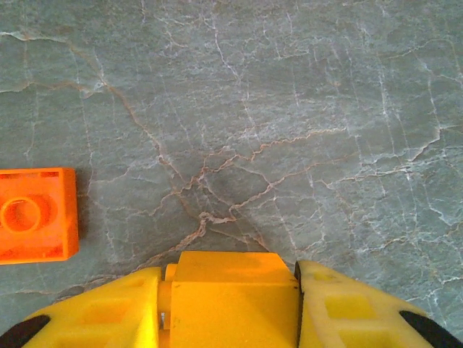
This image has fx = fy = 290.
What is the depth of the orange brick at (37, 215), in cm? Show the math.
True size ≈ 3.2 cm
Edges: (35, 168), (40, 261)
Size in the image = √((40 - 35)² + (261 - 168)²) = 93 px
Depth = focal length × true size / size in the image = 290 × 3.2 / 93 = 10.0 cm
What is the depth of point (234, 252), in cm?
11.1
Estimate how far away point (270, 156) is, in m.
0.115
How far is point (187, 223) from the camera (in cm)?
11.3
